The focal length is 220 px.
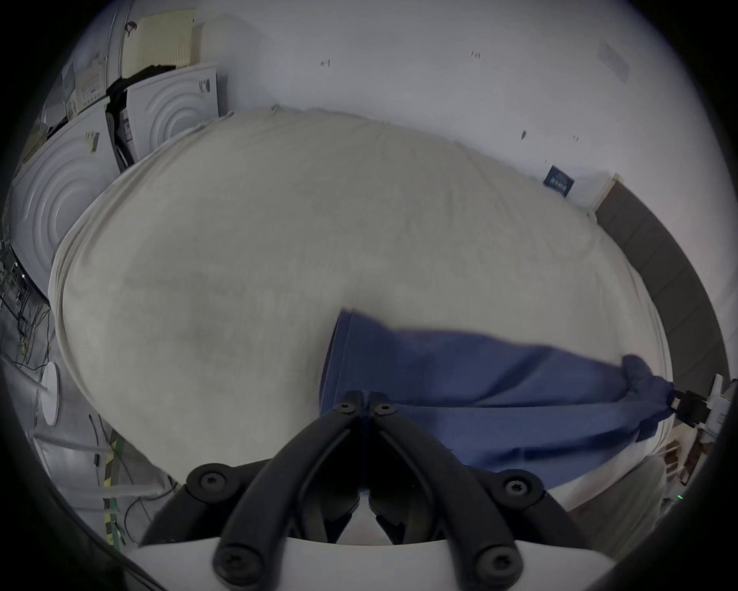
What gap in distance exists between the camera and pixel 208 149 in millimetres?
368

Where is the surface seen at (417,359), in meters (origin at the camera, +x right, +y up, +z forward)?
(0.039, -0.051, 0.170)

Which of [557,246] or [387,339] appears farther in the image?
[557,246]

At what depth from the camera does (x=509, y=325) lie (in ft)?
0.69

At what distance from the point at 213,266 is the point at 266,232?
0.236 ft

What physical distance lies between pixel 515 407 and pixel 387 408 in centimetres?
15.3

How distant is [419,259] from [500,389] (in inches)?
6.32

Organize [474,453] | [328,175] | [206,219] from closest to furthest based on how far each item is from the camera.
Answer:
[474,453] → [206,219] → [328,175]

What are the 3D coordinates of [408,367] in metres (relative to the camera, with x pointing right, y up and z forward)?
(0.030, -0.056, 0.165)

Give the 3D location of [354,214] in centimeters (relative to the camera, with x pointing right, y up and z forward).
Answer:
(-1.9, 10.4, 26.6)

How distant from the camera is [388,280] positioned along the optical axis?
215mm

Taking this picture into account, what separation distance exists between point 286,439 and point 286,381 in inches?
1.65

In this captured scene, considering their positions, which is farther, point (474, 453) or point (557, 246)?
point (557, 246)

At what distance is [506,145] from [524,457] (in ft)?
3.87

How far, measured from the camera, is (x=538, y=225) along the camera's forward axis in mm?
382

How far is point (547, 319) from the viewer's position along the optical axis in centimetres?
23.0

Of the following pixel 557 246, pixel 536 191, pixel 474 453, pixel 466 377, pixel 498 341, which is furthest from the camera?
pixel 536 191

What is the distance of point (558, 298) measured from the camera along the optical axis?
259 mm

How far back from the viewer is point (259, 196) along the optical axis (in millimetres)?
267

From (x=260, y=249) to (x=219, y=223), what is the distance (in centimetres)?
8.6

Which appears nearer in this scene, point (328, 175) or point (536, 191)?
point (328, 175)

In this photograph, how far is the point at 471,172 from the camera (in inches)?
18.34

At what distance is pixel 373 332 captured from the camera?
17.3 cm
